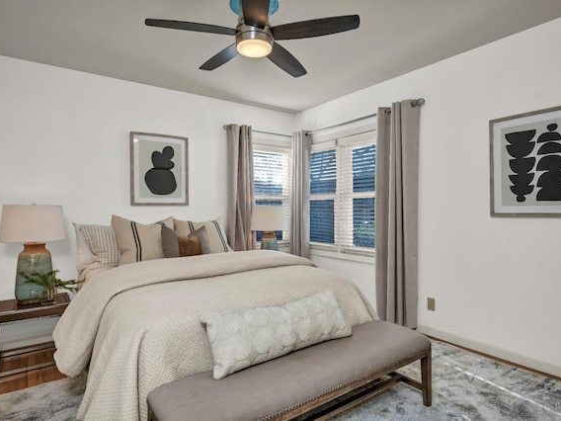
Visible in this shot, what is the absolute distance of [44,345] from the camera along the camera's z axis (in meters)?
2.99

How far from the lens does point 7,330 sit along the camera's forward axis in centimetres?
289

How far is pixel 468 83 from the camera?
116 inches

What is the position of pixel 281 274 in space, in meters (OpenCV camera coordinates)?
(0.01, 0.42, 2.35)

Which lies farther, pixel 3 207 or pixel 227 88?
pixel 227 88

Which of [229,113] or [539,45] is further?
[229,113]

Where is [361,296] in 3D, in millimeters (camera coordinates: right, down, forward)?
(568, 604, 2484)

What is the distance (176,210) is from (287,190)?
1.58 metres

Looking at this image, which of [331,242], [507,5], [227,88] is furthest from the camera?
[331,242]

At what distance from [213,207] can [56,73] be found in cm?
194

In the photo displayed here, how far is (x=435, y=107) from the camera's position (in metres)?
3.20

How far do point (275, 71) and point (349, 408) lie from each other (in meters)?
2.73

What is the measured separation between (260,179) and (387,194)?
1.69 meters

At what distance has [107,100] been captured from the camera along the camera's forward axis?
3.36 meters

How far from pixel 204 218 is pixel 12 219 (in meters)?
1.83

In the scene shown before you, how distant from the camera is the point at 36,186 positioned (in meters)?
3.00

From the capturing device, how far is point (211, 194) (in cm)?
405

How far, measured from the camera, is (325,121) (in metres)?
4.34

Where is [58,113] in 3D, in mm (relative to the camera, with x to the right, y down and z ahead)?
(-1974, -866, 3110)

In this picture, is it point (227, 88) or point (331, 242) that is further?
point (331, 242)

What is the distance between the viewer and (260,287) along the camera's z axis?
2.06 metres

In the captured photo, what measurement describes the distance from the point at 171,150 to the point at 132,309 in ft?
7.63

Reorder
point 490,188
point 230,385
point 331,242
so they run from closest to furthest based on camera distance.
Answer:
point 230,385 < point 490,188 < point 331,242
